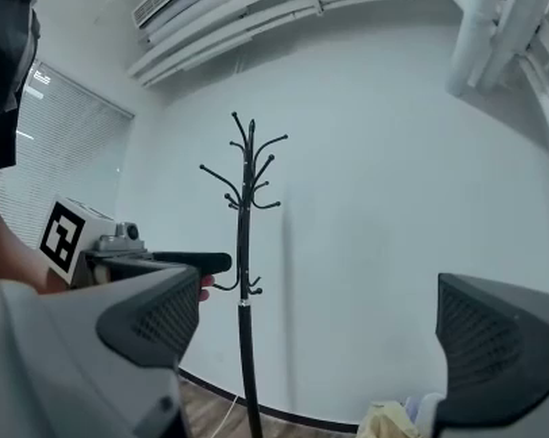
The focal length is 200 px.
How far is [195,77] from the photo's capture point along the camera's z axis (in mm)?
1935

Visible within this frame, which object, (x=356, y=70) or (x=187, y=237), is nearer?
(x=356, y=70)

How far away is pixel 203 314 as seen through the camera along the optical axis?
58.24 inches

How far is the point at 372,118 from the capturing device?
3.234ft

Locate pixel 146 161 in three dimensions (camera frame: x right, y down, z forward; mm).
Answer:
(-1387, -555, 2012)

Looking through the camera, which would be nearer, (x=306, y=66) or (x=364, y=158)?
(x=364, y=158)

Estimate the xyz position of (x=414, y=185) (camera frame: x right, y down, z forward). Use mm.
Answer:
(701, -145, 867)

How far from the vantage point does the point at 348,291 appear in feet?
3.306

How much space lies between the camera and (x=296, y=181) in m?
1.197

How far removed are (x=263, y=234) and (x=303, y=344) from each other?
2.219 ft

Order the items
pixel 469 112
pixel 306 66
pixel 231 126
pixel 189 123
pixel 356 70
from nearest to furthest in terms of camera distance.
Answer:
pixel 469 112 → pixel 356 70 → pixel 306 66 → pixel 231 126 → pixel 189 123

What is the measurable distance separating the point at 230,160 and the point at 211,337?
4.230ft

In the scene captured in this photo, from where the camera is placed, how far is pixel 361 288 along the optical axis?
975 mm

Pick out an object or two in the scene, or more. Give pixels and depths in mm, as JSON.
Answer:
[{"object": "coat rack", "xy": [244, 281], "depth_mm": 812}]

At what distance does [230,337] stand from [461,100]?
206.5cm

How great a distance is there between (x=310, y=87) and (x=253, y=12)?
77.4 centimetres

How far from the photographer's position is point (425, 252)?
0.831 m

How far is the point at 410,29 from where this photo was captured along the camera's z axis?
0.841 meters
